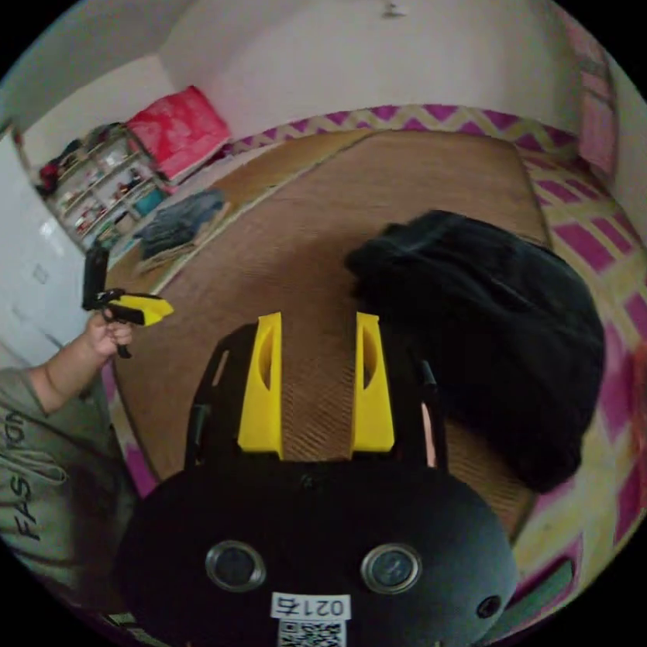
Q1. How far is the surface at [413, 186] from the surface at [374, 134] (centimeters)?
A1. In the real scene, the surface at [413, 186] and the surface at [374, 134] are separated by 88 centimetres, point to point.

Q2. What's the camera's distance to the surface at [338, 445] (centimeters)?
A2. The distance between the lens and the surface at [338, 445] is 24 centimetres.

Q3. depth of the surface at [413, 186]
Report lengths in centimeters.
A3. As far as I can tell, the surface at [413, 186] is 55 centimetres from the camera.

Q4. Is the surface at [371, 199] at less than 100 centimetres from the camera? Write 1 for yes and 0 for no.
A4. 1

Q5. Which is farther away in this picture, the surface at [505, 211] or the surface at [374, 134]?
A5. Of the two, the surface at [505, 211] and the surface at [374, 134], the farther is the surface at [374, 134].

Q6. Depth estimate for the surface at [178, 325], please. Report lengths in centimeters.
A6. Along the camera's viewing axis, the surface at [178, 325] is 45 centimetres out.

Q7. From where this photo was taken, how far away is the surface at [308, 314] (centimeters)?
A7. Looking through the camera, the surface at [308, 314] is about 37 centimetres away.

